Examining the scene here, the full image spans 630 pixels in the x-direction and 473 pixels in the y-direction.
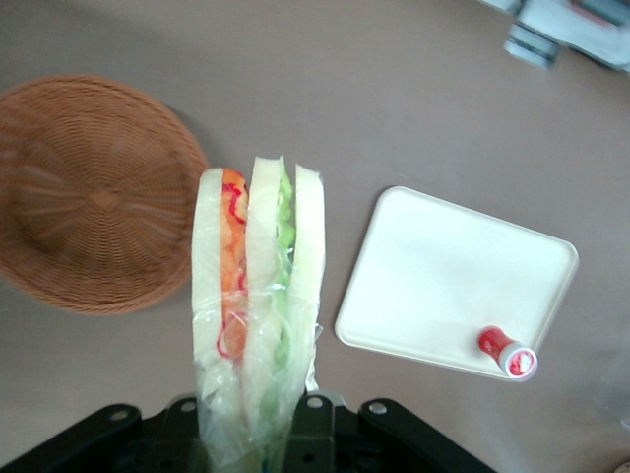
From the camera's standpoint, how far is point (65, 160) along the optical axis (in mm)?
487

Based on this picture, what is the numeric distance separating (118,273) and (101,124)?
19.8 centimetres

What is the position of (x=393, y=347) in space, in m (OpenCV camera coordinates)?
(0.127, 0.178, 0.644)

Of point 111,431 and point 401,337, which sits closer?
point 111,431

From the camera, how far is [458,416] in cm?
70.2

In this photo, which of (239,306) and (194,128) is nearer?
(239,306)

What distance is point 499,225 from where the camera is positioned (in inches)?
24.61

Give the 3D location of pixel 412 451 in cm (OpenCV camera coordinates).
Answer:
(2.4, 5.2, 9.4)

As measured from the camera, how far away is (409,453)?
0.094 m

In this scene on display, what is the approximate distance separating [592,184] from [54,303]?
83.0 centimetres

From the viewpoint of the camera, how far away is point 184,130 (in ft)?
1.519

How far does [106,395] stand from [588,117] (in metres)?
0.874

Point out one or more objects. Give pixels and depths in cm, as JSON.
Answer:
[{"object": "empty basket", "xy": [94, 197], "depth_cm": 50.3}, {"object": "sandwich", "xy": [258, 286], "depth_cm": 11.7}, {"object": "cream tray", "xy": [443, 266], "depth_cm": 62.4}]

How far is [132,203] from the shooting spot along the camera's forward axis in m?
0.511

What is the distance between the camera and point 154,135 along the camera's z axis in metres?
0.493

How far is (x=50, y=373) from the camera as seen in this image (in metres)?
0.559

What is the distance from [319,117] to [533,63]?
0.338m

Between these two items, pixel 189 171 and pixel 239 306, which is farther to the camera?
pixel 189 171
